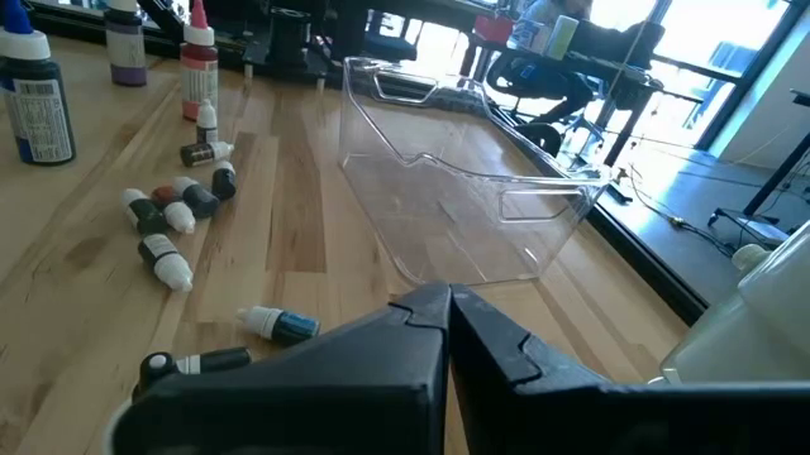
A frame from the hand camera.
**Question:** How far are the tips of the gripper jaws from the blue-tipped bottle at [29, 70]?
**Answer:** 35 cm, roughly.

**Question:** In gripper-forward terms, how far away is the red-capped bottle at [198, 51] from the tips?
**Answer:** 35 cm forward.

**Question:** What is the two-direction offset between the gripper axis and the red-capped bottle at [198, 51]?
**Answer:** Shift 23 cm to the left and 8 cm up.

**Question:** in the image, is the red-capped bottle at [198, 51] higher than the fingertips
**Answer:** Yes.

